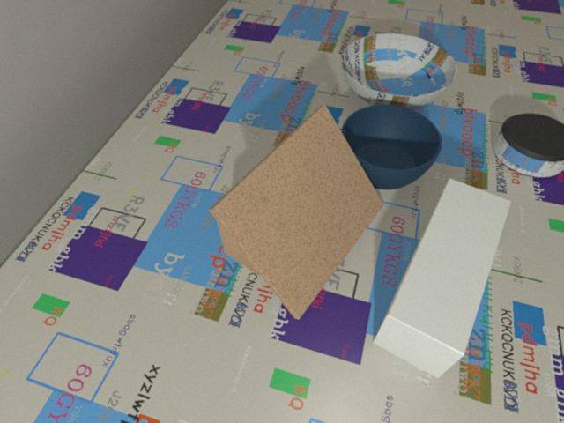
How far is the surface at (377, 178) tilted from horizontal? 75°.
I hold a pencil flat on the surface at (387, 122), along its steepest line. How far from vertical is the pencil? 16°.
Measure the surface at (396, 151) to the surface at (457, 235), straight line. 18.2 cm.
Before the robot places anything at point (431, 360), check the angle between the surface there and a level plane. 90°.
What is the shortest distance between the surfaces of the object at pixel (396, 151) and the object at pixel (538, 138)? 8.7 cm.
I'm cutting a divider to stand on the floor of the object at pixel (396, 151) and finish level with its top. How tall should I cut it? 4.6 cm.
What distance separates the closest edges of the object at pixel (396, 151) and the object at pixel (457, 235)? 3.3 cm.
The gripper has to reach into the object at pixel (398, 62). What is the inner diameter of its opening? 15.1 cm.
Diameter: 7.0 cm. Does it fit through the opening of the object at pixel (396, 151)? Yes.
